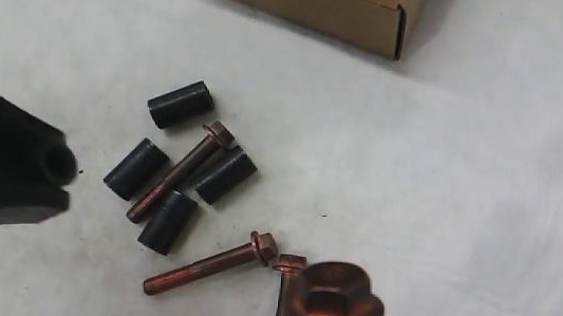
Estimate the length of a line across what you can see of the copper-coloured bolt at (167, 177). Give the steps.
Actual size ~ 7.1 cm
Edge pixels: (126, 213), (225, 128)
Size in the image = sqrt((225 - 126)**2 + (213 - 128)**2) = 130 px
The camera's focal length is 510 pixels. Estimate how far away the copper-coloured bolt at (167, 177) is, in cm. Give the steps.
Depth = focal length * actual size / size in the image = 510 * 7.1 / 130 = 27.9 cm
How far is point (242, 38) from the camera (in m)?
0.308
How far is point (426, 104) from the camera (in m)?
0.295
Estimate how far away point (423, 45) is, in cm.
30.2
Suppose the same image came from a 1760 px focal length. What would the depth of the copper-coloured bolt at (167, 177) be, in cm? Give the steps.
Depth = focal length * actual size / size in the image = 1760 * 7.1 / 130 = 96.1 cm
